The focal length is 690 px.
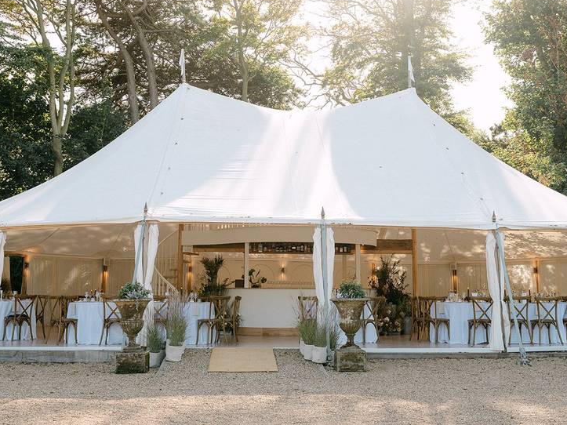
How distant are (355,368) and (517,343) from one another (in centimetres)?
328

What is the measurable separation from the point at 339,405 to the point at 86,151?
15356 mm

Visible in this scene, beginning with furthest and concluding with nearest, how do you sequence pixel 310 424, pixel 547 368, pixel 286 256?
1. pixel 286 256
2. pixel 547 368
3. pixel 310 424

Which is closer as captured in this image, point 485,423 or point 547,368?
point 485,423

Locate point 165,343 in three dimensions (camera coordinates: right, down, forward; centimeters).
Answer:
(-154, 172, 908)

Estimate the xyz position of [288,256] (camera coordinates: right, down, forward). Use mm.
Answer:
(92, 853, 13562)

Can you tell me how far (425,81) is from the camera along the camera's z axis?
19.7 metres

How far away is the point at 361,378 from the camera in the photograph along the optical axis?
25.6ft

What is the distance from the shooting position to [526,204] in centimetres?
1008

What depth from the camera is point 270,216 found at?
915 cm

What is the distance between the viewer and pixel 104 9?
20.8 meters

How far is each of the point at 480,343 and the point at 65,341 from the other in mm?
6220

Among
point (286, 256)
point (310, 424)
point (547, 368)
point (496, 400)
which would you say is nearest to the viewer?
point (310, 424)

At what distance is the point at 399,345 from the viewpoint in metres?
10.2

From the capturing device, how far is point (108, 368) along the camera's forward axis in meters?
8.48

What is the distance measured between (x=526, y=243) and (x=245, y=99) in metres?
9.97

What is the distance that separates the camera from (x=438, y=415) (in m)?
5.71

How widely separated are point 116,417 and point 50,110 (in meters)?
15.2

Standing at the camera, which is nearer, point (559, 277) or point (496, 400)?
point (496, 400)

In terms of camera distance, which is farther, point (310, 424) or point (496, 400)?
point (496, 400)

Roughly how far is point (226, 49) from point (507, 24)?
7.81 metres

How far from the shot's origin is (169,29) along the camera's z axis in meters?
21.1

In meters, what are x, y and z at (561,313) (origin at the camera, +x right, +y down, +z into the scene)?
(4.27, 1.55, 10.62)
